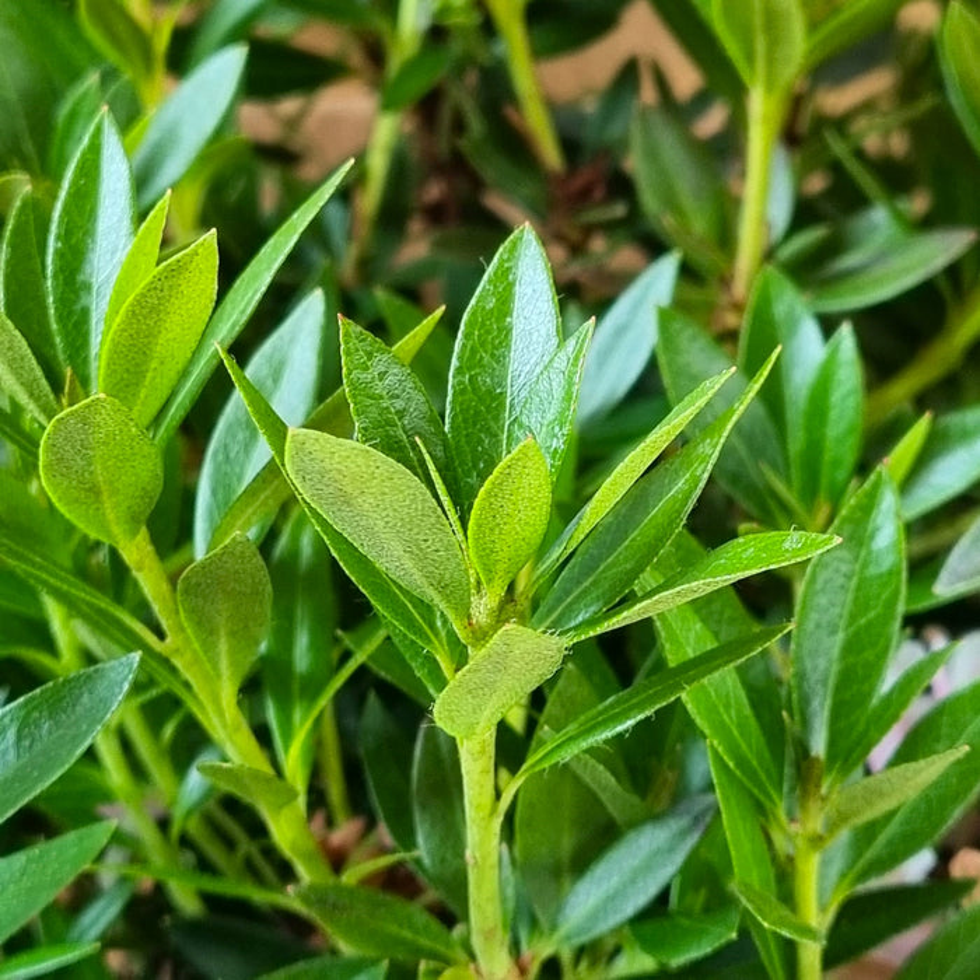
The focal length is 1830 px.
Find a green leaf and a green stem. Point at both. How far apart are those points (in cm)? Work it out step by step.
Green leaf: at (850, 620), depth ≈ 20.7 cm
Green stem: at (221, 710), depth ≈ 20.2 cm
Gap across the image ≈ 7.1 cm
Depth gap = 20.7 − 20.2 = 0.5 cm
Straight-line distance = √(gap across the image² + depth gap²) = √(7.1² + 0.5²) = 7.1 cm
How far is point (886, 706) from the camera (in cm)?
20.7
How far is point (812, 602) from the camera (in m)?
0.208
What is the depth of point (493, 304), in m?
0.182
